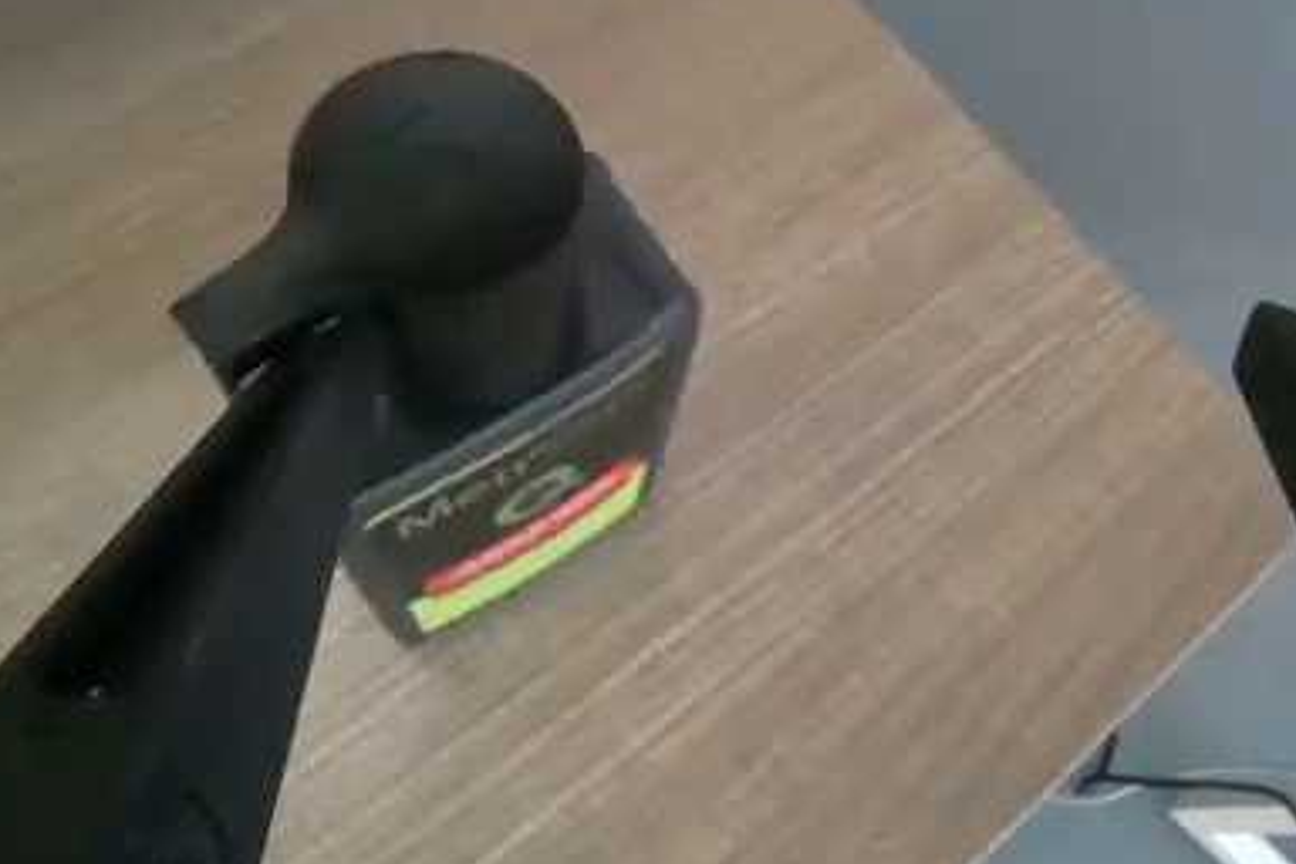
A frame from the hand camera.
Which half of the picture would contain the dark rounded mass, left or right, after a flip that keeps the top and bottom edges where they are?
Right.

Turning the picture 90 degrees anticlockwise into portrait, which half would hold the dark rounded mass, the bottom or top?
Bottom.

